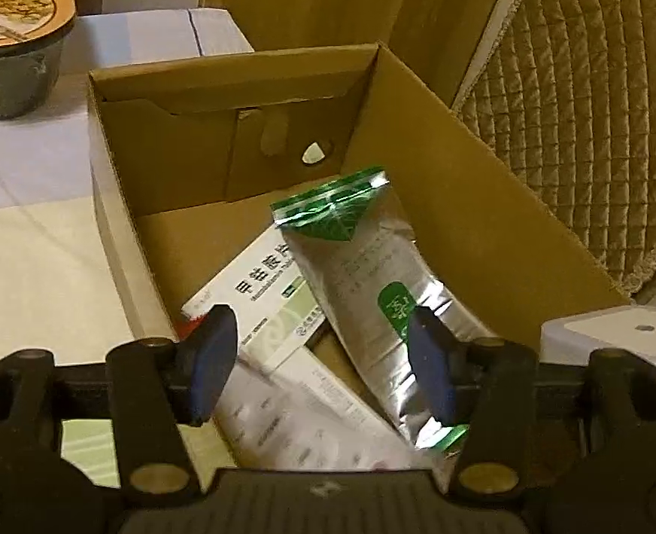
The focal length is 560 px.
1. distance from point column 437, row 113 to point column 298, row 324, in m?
about 0.16m
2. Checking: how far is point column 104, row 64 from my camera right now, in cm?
about 50cm
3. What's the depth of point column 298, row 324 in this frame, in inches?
about 13in
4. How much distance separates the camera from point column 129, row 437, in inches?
about 3in
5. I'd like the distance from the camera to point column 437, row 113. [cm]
about 35cm
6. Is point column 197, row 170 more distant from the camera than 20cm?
yes
